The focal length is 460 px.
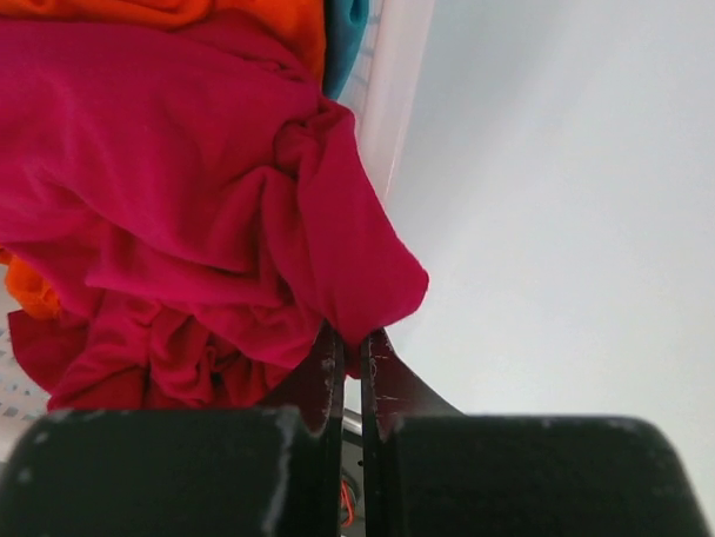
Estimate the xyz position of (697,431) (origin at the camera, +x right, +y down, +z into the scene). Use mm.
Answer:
(225, 107, 298)

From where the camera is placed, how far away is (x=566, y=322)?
277mm

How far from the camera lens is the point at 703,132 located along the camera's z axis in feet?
0.734

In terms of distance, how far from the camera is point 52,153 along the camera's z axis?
15.1cm

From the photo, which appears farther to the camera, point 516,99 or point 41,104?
point 516,99

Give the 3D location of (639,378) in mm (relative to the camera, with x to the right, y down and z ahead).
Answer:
(178, 70, 287)

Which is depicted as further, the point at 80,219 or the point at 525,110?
the point at 525,110

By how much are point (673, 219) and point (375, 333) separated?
0.680 ft

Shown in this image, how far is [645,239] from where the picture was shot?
250 millimetres

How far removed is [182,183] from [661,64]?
0.221 metres

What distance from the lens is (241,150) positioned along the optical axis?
15.3cm

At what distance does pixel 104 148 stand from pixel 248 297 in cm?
6.6

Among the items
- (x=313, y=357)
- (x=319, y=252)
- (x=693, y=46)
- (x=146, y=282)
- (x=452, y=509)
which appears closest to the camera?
(x=452, y=509)

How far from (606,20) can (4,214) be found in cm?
27.3

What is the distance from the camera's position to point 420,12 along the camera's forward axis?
12.6 cm

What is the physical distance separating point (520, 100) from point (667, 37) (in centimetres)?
6.8

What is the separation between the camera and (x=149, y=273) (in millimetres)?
177

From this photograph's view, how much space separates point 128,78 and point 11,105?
0.133ft

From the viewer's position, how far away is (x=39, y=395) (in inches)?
9.79

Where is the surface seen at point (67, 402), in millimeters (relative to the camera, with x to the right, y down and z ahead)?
(-145, 67, 229)

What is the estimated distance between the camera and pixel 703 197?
236 millimetres

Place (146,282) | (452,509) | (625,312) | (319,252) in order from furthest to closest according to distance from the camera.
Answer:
1. (625,312)
2. (146,282)
3. (319,252)
4. (452,509)

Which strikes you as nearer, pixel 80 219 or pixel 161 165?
pixel 161 165
